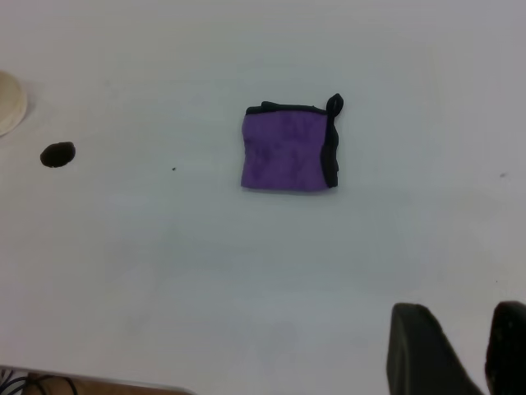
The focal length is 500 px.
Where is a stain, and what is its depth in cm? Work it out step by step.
Pixel: (59, 154)
Edges: (40, 158), (75, 151)
Size in the image = sqrt((75 - 40)^2 + (158 - 151)^2) = 36 px
Actual size: about 4.3 cm
Distance from the camera = focal length * actual size / size in the image = 500 * 4.3 / 36 = 59.7 cm
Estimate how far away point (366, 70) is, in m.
0.65
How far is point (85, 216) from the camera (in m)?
0.57
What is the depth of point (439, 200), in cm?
54.1
